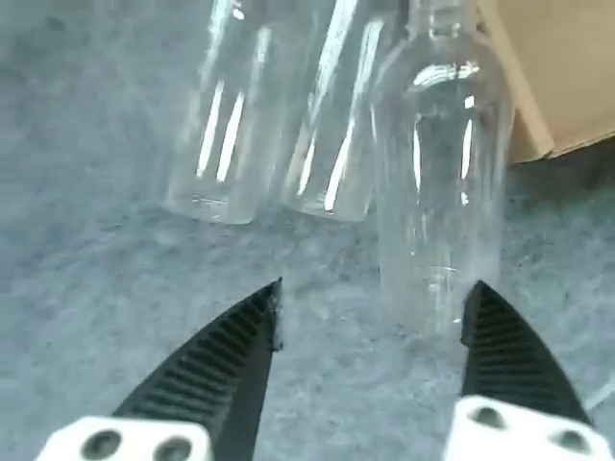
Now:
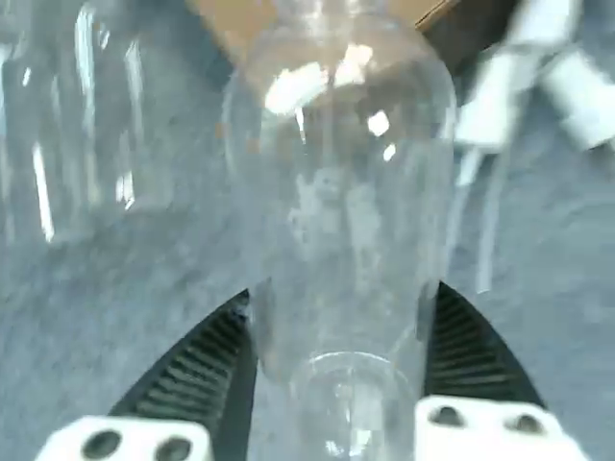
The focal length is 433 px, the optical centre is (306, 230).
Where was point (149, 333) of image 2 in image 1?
hidden
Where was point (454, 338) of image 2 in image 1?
on the gripper
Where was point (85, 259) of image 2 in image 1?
[190, 229]
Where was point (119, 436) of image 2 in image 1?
on the gripper
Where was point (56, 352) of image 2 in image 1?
[120, 322]
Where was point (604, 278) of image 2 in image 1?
out of view
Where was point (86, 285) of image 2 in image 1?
[181, 258]
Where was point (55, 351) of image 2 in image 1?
[119, 321]
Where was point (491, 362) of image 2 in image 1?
on the gripper
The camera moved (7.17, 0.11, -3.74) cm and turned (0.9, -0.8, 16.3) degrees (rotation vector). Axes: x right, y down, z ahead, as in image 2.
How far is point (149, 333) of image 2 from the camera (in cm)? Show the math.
Match in image 1: hidden, so can't triangulate
Depth by eye ≈ 23.7 cm
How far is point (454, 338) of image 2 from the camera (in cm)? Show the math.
Match in image 1: it moves with the camera, so can't triangulate
Depth by eye ≈ 10.1 cm
